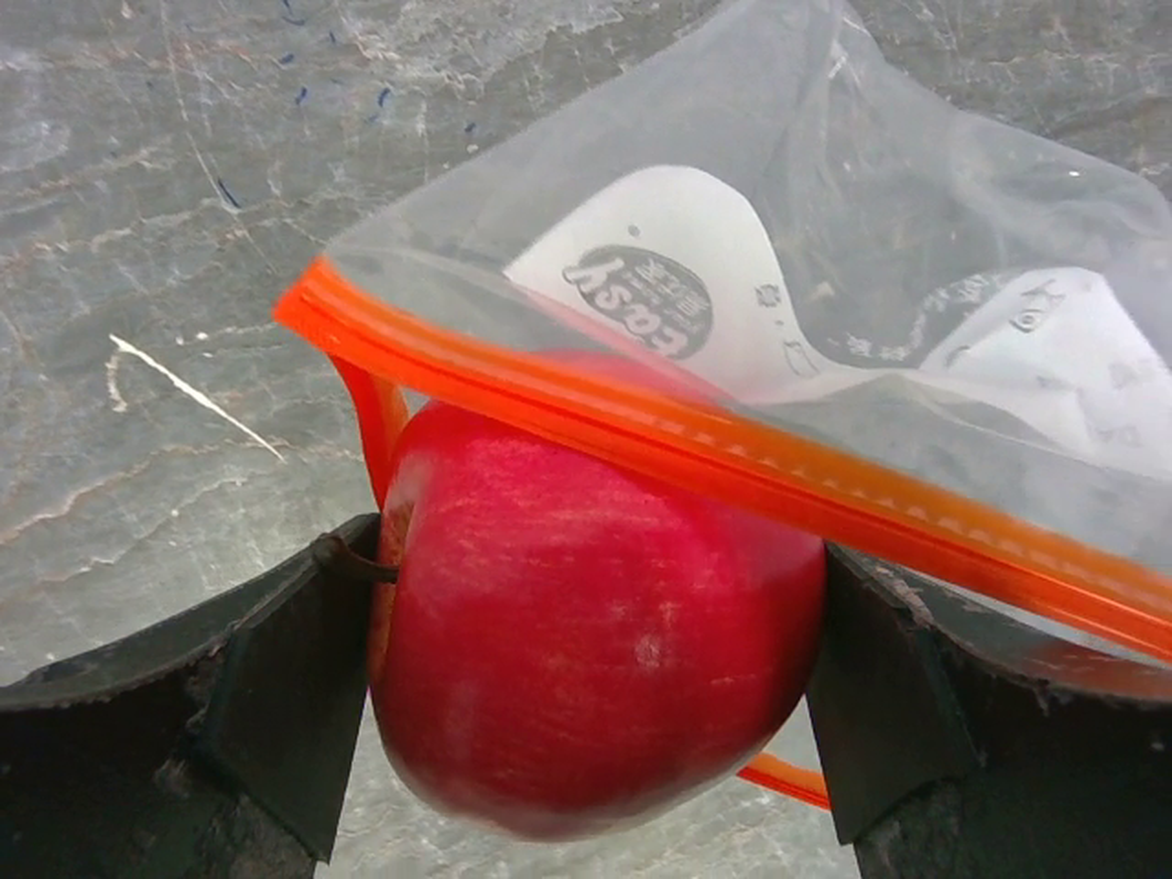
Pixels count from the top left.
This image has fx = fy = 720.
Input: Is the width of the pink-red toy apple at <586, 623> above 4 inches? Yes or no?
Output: No.
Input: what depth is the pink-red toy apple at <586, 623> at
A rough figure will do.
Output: 4 inches.
